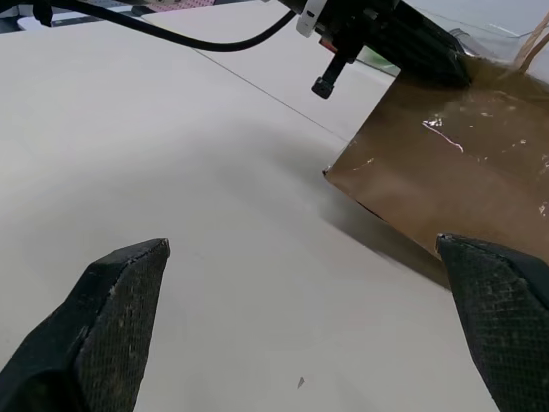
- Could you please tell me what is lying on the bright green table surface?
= The table surface is actually white or pale grey, not bright green.
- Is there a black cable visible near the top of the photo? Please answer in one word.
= Yes
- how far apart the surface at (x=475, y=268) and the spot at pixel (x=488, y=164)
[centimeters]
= 20.4
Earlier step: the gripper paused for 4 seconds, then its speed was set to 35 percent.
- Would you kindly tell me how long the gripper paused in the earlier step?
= The gripper paused for 4 seconds.
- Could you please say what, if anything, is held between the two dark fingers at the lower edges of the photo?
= Nothing is held between the two dark fingers, which are apart with only the pale surface visible between them.
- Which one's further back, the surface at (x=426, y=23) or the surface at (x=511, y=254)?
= surface at (x=426, y=23)
